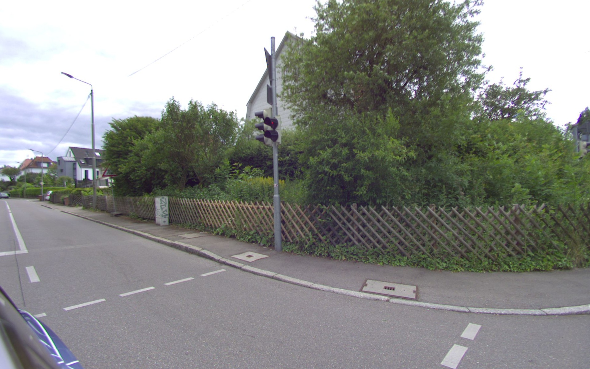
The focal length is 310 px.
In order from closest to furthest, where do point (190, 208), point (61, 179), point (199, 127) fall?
point (190, 208), point (199, 127), point (61, 179)

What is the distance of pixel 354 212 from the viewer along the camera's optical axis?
6767mm

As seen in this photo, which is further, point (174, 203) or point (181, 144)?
point (181, 144)

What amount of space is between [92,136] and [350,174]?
21.6 meters

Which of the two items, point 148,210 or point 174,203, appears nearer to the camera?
point 174,203

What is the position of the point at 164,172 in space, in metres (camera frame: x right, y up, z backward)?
(-6.18, 0.50, -15.06)

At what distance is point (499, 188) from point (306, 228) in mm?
4436

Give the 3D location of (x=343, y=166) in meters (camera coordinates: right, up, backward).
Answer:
(1.11, 0.35, -6.43)

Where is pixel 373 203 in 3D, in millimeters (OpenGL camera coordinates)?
(1804, -430, -6661)

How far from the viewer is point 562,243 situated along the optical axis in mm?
5436

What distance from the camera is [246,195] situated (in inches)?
389

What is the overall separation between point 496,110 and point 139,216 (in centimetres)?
1714

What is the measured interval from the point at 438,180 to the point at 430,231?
5.54 ft

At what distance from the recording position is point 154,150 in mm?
13159

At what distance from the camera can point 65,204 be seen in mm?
32182

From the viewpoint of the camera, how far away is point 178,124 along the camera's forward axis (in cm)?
1207

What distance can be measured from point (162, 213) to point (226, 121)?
4306mm

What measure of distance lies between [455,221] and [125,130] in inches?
656

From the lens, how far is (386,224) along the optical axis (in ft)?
19.6

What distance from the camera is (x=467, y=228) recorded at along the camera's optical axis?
215 inches

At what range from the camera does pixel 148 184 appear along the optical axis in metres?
16.2

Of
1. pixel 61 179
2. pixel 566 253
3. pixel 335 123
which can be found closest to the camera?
pixel 566 253

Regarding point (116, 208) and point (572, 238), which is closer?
point (572, 238)
